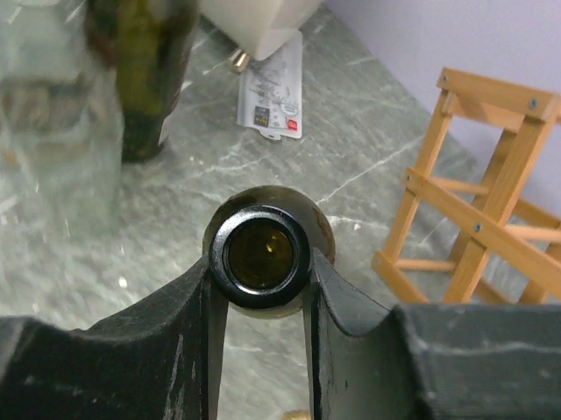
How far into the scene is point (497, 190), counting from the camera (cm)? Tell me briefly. About 31.1 centimeters from the camera.
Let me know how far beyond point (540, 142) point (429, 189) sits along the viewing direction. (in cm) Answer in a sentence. It's 8.8 centimeters deeper.
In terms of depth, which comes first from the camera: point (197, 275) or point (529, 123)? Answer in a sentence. Point (197, 275) is closest.
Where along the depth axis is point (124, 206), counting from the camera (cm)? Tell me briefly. Depth: 36.6 centimeters.
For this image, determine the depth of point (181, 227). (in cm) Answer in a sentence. It's 38.0 centimeters away.
